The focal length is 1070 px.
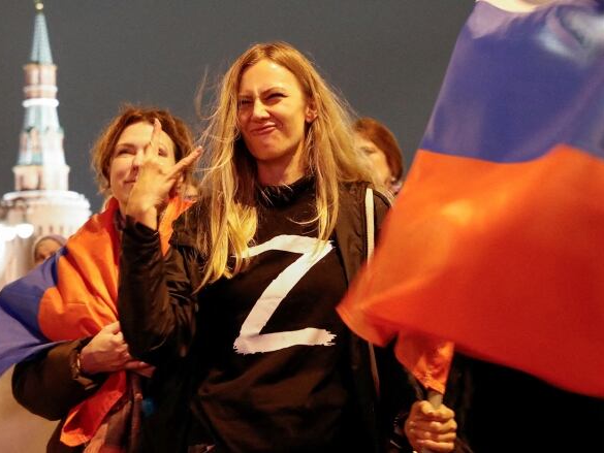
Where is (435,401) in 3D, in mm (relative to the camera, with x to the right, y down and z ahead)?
(329, 433, 2648)

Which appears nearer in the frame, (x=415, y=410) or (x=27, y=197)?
(x=415, y=410)

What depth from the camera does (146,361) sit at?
2.96 meters

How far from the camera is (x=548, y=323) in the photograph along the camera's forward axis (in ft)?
7.24

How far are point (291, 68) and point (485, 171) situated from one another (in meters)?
0.90

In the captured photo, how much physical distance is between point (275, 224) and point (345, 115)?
0.45 meters

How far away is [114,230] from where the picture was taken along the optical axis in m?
3.65

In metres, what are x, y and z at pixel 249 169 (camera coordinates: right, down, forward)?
(-0.16, -0.17, 3.19)

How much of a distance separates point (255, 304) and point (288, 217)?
29 centimetres

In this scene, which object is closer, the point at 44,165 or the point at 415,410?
the point at 415,410

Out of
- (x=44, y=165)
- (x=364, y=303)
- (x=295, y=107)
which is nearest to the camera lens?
(x=364, y=303)

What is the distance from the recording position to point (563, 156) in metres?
2.22

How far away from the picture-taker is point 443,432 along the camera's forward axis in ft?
8.62

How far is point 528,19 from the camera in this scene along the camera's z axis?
8.27ft

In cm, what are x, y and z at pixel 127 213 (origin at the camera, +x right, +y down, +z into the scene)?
(-45, -3, 278)

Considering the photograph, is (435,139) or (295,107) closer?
(435,139)

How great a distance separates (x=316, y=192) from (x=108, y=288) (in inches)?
34.5

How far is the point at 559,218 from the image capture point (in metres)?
2.18

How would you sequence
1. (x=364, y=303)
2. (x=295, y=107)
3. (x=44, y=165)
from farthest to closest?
(x=44, y=165)
(x=295, y=107)
(x=364, y=303)

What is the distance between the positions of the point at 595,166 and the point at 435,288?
42 centimetres

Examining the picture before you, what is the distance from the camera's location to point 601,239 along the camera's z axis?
2.13m

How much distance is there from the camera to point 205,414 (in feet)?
9.34

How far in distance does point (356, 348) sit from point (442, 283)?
58cm
